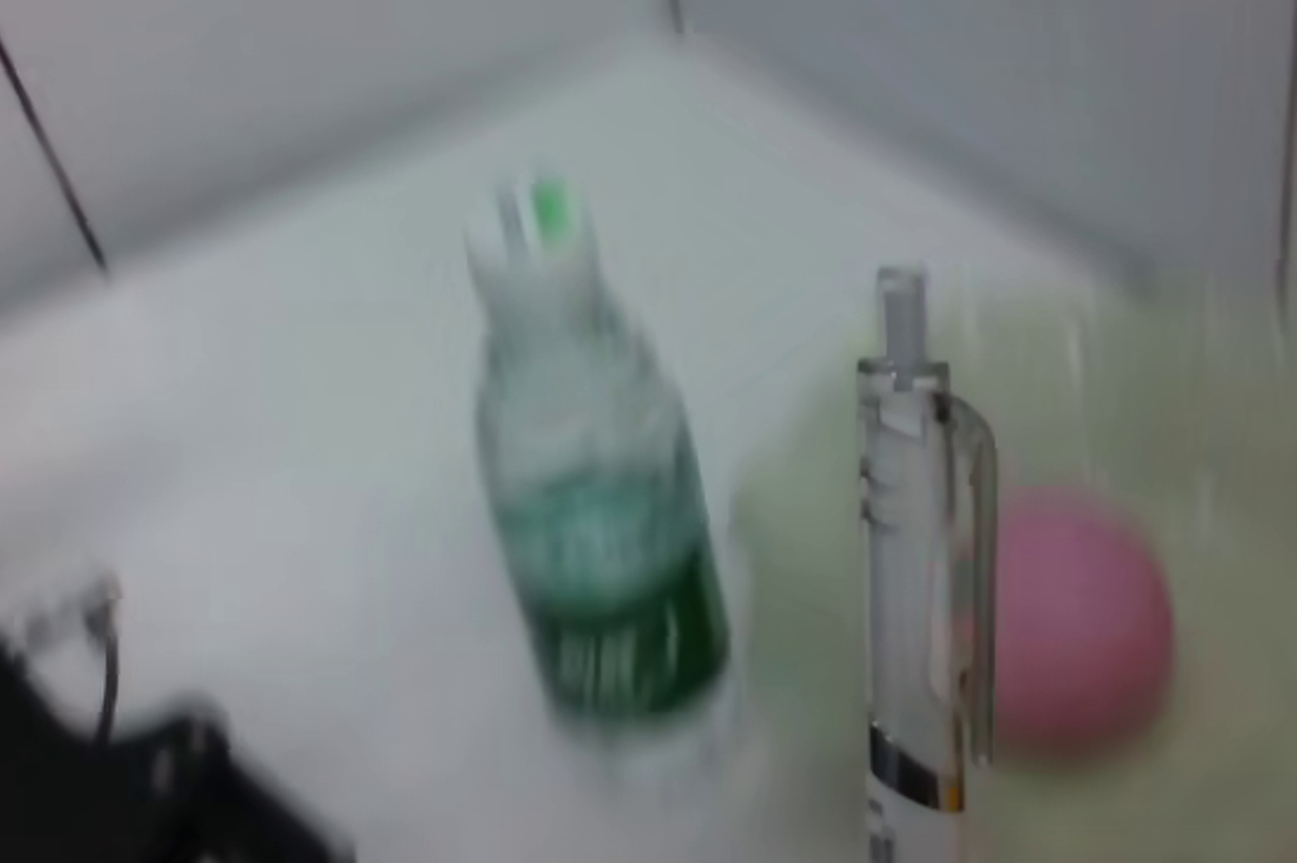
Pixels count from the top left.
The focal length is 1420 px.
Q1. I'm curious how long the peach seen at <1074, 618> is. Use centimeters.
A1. 6.8

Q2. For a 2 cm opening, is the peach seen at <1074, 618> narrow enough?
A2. No.

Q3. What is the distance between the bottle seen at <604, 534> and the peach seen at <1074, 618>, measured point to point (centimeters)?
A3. 12.6

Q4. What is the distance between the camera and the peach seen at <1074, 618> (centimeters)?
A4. 37.8

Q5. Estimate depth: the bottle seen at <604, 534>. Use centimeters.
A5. 37.0

